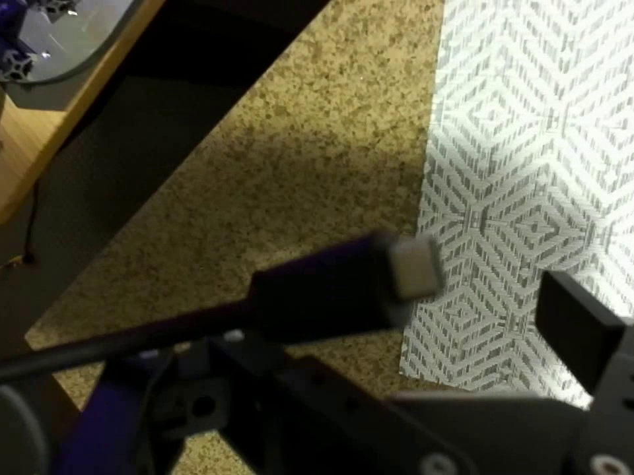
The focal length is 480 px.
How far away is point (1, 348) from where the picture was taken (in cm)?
193.8

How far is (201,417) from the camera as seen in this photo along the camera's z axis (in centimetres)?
11.5

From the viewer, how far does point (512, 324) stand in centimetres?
30.7

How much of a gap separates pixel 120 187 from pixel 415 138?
4.600 feet

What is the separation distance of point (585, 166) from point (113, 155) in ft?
4.83

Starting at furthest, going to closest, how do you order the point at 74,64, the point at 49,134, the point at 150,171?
the point at 150,171, the point at 49,134, the point at 74,64

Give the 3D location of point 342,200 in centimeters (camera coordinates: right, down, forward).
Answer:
(1.7, -2.5, 32.7)

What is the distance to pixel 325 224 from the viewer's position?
336mm

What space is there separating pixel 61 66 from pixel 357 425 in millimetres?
377

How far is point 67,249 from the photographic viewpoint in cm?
167.7

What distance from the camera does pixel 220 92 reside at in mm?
1313

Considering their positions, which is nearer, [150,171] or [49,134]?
[49,134]

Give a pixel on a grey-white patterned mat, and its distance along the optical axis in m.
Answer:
[554, 164], 0.276 m

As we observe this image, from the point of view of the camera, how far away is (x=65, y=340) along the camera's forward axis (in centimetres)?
46.0

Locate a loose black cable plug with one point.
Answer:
(328, 287)

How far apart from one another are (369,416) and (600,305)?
0.09 meters

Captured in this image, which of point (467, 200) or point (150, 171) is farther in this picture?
point (150, 171)

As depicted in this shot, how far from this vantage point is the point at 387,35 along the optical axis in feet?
0.96

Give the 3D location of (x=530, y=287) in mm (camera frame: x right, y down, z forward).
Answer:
(131, 31, 297)
